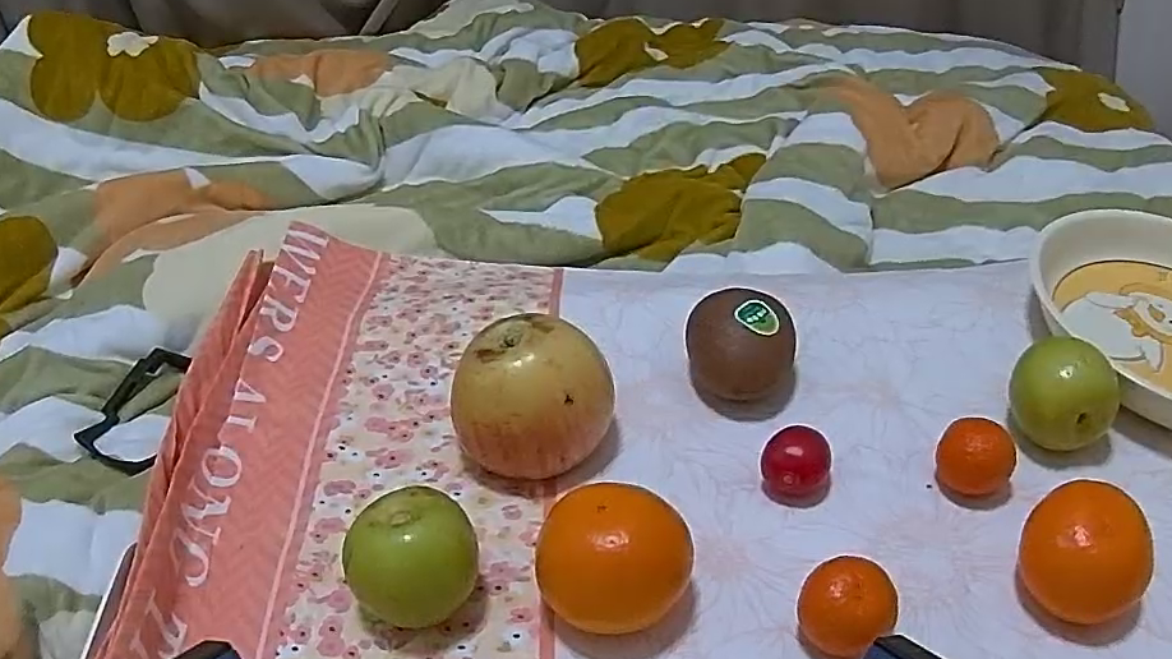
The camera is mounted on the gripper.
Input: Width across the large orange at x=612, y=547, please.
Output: That'd be about 5.7 cm.
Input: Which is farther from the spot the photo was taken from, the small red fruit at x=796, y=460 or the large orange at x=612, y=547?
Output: The small red fruit is further.
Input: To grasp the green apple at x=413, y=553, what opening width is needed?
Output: Maybe 5.1 cm.
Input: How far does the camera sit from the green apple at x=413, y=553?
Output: 34.2 cm.
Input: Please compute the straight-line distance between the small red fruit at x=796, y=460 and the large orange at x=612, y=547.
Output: 10.3 cm
